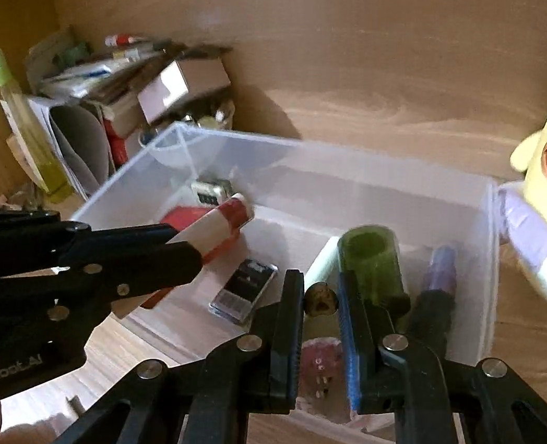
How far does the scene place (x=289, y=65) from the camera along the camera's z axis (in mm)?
285

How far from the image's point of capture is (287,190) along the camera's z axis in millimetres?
253

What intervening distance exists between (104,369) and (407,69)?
0.341 metres

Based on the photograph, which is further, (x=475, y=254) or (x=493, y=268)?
(x=475, y=254)

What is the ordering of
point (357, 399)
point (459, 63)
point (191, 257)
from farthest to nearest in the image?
point (459, 63)
point (191, 257)
point (357, 399)

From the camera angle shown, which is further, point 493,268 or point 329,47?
point 329,47

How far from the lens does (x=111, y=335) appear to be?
219 mm

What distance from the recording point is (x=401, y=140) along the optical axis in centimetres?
28.5

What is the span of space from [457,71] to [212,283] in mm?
260

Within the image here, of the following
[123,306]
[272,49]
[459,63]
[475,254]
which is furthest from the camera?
[272,49]

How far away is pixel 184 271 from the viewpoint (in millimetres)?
129

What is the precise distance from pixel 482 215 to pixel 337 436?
14.7 cm

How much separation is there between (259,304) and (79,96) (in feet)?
0.814

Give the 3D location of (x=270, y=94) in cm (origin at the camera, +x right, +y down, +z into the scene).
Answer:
(-0.6, -13.3, 31.9)

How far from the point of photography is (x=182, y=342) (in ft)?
0.680

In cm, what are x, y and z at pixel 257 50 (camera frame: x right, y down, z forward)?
(-2.0, -16.9, 28.9)

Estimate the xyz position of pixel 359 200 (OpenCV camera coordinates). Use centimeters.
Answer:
(6.1, -1.5, 22.5)

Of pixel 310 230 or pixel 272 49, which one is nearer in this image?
pixel 310 230

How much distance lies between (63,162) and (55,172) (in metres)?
0.076

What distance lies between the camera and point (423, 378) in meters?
0.062

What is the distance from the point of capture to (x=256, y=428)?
16.0 cm

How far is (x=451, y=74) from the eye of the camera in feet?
0.711

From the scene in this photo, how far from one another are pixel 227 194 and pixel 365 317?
0.673 feet
